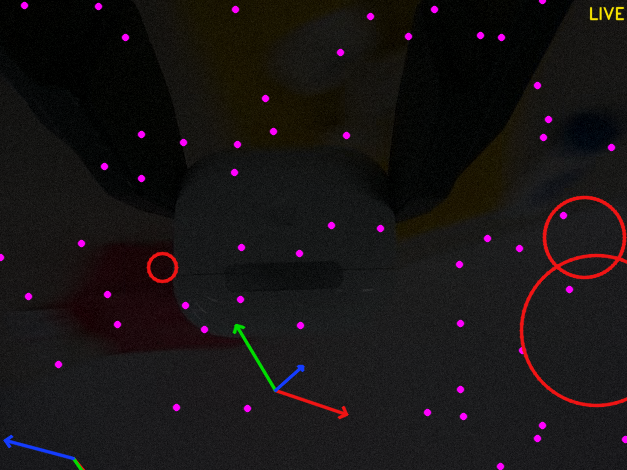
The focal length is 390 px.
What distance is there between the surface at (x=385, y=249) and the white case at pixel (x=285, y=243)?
about 23 millimeters

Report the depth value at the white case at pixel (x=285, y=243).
about 87 millimeters

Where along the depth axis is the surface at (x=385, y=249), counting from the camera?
about 89 millimeters

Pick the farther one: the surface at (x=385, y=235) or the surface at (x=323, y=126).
the surface at (x=323, y=126)

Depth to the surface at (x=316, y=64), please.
about 202 millimeters

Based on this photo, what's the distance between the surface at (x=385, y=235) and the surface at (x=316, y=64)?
about 145 millimeters

